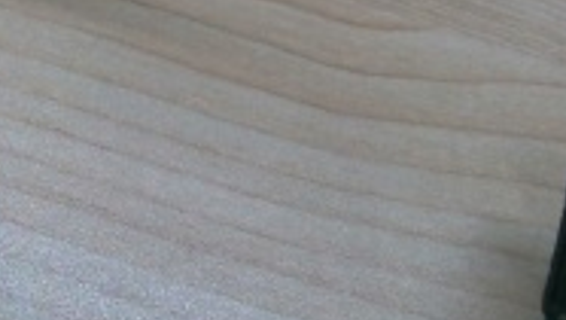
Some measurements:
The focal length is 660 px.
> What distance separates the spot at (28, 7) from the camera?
Somewhere near 0.114 m.
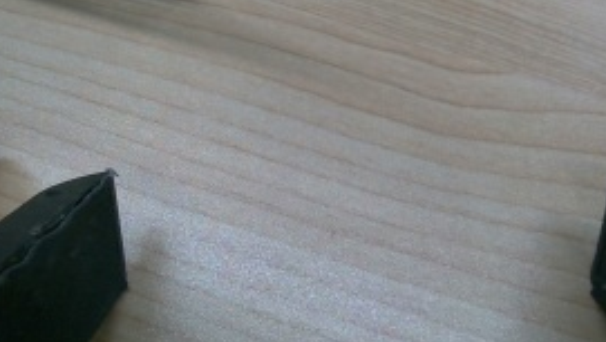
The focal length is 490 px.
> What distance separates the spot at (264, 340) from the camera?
Somewhere near 0.093 m.
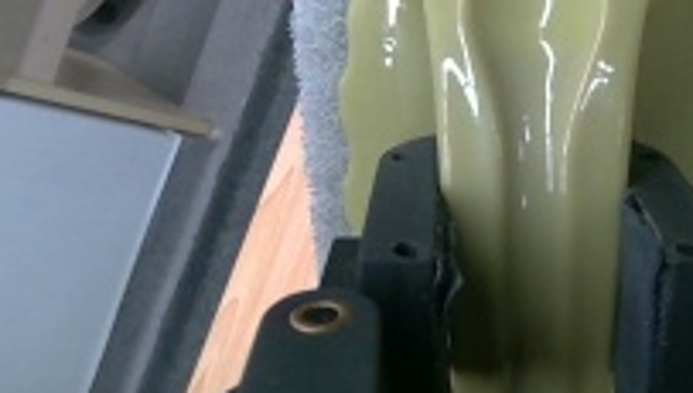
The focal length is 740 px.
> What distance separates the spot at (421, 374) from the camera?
Somewhere near 0.078 m.
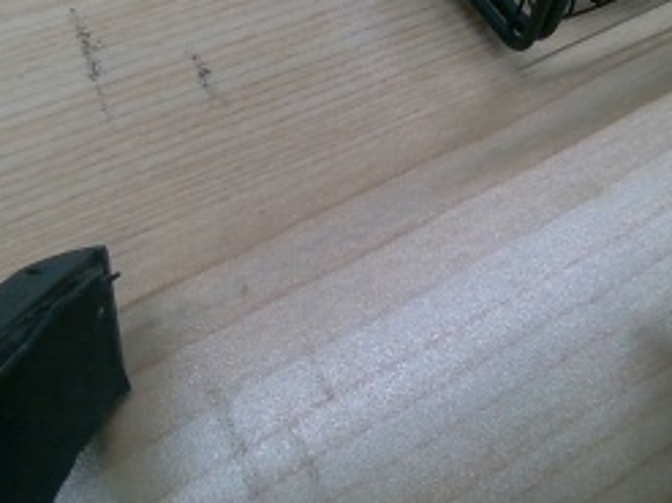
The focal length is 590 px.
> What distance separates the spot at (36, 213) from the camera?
Somewhere near 0.113 m.
